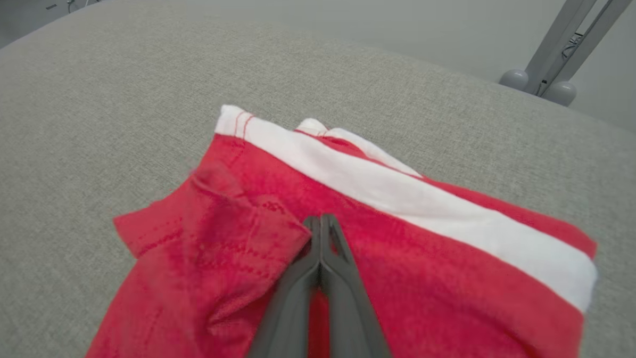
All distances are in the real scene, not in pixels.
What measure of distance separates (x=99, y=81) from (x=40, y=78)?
80 millimetres

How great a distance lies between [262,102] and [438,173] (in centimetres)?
14.8

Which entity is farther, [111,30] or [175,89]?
[111,30]

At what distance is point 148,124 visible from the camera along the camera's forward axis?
203 millimetres

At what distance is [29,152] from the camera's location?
0.623 feet

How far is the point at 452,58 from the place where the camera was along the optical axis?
0.437 meters

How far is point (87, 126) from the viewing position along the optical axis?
20.4 cm

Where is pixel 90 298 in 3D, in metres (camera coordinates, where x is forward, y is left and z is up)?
(0.130, 0.118, -0.062)

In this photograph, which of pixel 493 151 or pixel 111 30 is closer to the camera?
pixel 493 151

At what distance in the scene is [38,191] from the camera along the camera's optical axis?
0.553 ft

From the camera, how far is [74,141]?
0.195 m

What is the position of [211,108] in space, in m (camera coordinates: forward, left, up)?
(0.215, 0.088, 0.058)

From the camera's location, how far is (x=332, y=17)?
0.506m

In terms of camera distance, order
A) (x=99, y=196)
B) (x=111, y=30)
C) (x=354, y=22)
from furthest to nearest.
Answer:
1. (x=354, y=22)
2. (x=111, y=30)
3. (x=99, y=196)

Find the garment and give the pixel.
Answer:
[428, 262]

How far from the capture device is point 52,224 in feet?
0.505

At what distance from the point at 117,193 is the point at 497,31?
498 mm

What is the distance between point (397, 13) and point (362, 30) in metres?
0.076
